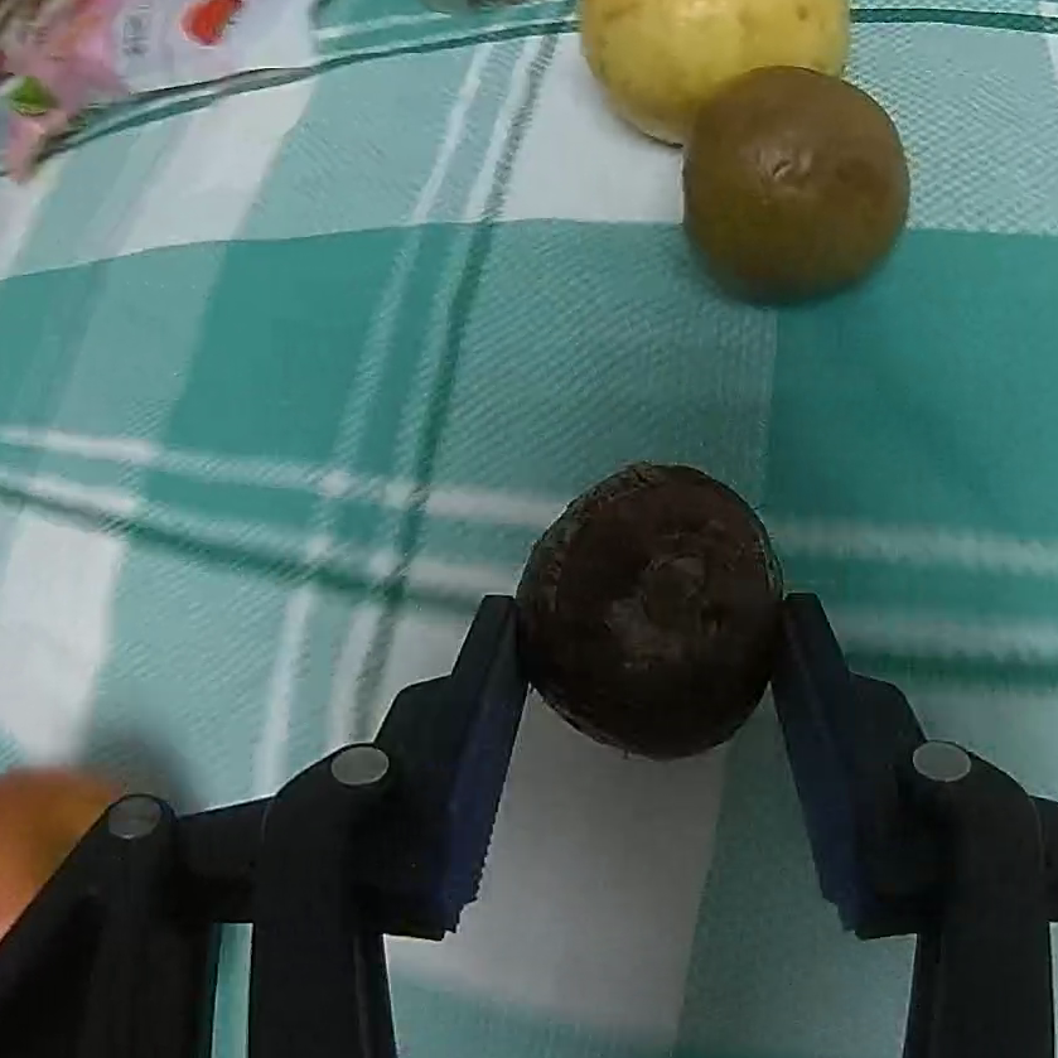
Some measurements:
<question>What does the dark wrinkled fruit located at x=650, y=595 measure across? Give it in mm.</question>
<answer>39</answer>
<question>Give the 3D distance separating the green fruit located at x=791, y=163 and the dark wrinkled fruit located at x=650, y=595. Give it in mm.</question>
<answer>79</answer>
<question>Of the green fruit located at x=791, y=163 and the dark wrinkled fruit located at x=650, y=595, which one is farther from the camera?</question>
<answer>green fruit</answer>
